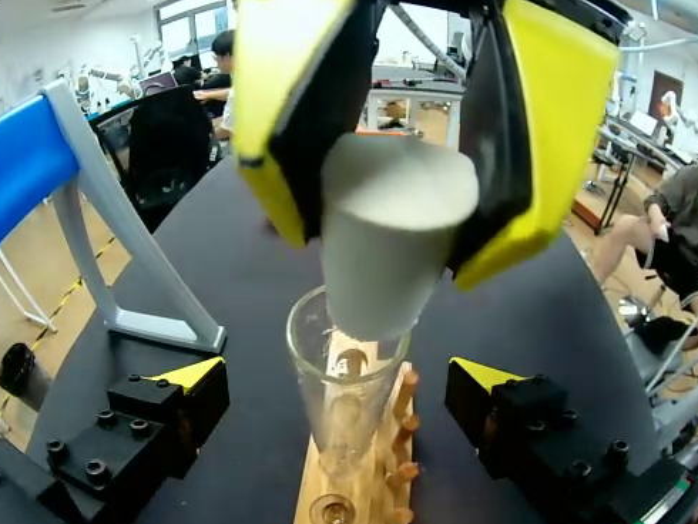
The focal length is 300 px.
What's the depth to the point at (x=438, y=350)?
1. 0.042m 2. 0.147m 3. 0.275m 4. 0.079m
3.

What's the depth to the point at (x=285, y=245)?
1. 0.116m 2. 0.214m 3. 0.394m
3.

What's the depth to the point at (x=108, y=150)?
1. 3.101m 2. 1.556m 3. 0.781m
3.

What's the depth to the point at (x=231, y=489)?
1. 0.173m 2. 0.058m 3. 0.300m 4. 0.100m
1.

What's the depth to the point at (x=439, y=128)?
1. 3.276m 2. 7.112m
1.

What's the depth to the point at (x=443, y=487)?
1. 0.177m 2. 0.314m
1.

